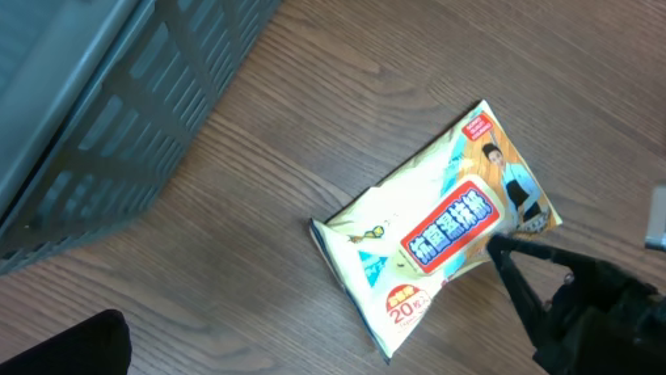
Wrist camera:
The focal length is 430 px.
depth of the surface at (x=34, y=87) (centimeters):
13.0
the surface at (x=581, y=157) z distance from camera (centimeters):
42.0
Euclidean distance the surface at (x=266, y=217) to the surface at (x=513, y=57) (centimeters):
29.0
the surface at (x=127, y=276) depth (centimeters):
37.3
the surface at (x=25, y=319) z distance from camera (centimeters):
36.3
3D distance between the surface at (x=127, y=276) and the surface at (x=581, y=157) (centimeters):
44.4
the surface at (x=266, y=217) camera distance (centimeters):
38.7
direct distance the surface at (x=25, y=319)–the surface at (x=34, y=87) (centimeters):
32.1
